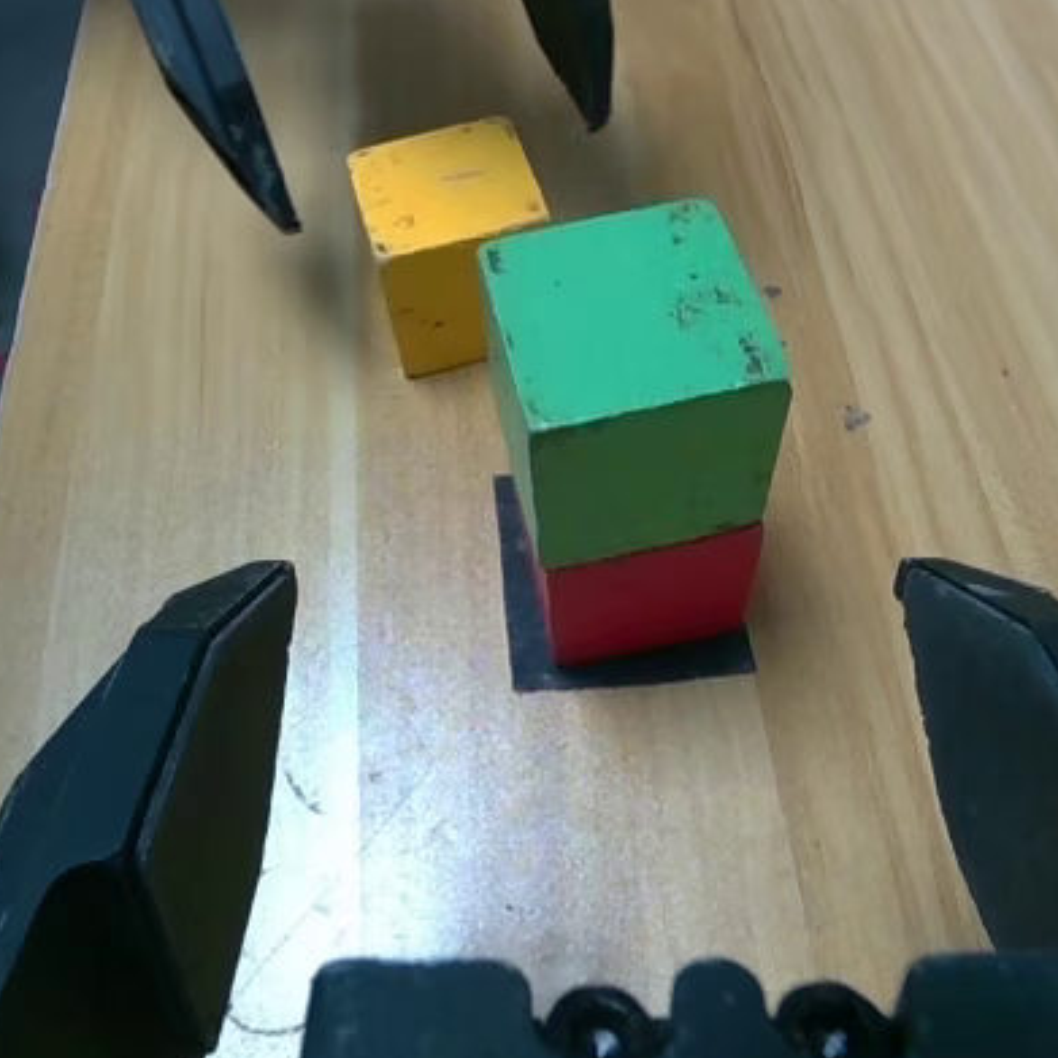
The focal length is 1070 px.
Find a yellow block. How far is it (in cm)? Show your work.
Position in the image: (450, 190)
Edge pixels: (380, 266), (548, 220)
Apparent size = sqrt((548 - 380)^2 + (266 - 220)^2) = 174 px
Physical size: about 3.8 cm
Depth = focal length * physical size / apparent size = 1070 * 3.8 / 174 = 23.4 cm
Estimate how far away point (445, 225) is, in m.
0.234
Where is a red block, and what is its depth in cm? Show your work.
Position in the image: (623, 604)
Edge pixels: (547, 617), (754, 576)
Apparent size = sqrt((754 - 547)^2 + (617 - 576)^2) = 211 px
Physical size: about 4.0 cm
Depth = focal length * physical size / apparent size = 1070 * 4.0 / 211 = 20.3 cm
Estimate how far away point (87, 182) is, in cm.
30.5
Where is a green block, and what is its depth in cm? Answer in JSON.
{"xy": [637, 353], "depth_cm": 15.8}
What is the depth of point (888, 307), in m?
0.259
